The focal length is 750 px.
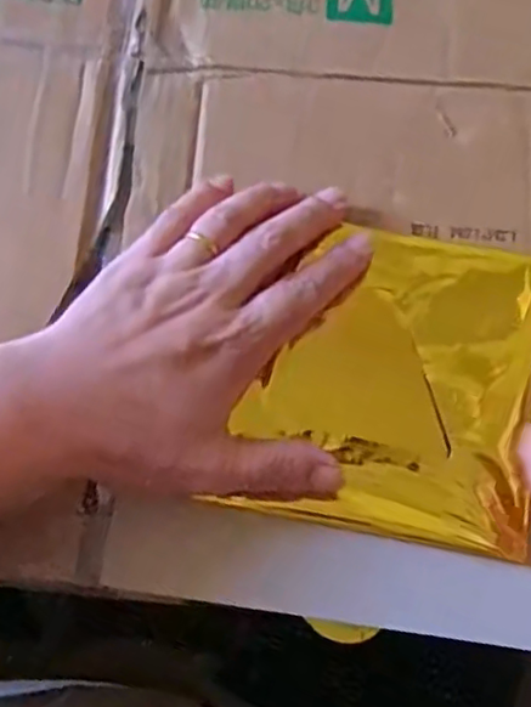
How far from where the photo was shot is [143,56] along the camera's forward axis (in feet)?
1.208

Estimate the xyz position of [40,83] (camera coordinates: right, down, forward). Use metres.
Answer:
(-0.108, -0.130, 0.360)

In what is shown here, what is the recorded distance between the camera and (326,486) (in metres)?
0.300

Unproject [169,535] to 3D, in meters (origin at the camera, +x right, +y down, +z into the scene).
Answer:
(-0.040, 0.075, 0.312)

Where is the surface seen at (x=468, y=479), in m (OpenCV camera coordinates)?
(0.083, 0.051, 0.309)

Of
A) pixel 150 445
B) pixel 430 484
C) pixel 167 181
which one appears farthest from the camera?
pixel 167 181

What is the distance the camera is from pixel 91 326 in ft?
0.932

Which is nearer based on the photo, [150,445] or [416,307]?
[150,445]

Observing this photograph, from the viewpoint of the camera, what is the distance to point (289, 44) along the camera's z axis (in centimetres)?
37.3

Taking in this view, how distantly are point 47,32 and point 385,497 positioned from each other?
27.6cm

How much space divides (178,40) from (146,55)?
0.018 meters

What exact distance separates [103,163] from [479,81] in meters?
0.186

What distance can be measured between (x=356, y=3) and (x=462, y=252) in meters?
0.144

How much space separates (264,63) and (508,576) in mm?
259

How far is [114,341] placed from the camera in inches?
11.05

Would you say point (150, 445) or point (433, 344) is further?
point (433, 344)

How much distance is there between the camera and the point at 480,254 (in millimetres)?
342

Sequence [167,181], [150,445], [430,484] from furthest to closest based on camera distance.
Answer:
[167,181] → [430,484] → [150,445]

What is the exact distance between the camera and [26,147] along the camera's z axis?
0.353 metres

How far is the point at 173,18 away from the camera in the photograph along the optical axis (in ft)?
1.237

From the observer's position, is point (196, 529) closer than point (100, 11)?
Yes

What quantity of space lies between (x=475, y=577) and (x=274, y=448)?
9.6cm

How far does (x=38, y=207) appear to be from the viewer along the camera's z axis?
1.128ft
